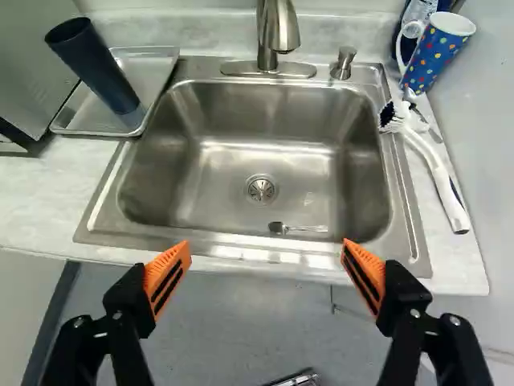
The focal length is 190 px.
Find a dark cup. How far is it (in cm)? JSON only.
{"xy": [91, 63], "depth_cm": 35.7}
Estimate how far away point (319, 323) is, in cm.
104.3
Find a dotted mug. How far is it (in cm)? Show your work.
Location: (437, 55)
Edge pixels: (402, 27), (447, 64)
Size in pixels = sqrt((447 - 402)**2 + (64 - 27)**2) = 58 px
Actual size ~ 12.4 cm
Distance from the camera = focal length * actual size / size in pixels = 190 * 12.4 / 58 = 40.6 cm
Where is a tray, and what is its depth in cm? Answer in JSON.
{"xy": [71, 117], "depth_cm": 46.5}
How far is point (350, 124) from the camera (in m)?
0.54
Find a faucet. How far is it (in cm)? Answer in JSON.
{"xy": [276, 36], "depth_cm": 27.4}
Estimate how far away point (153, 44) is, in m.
0.55
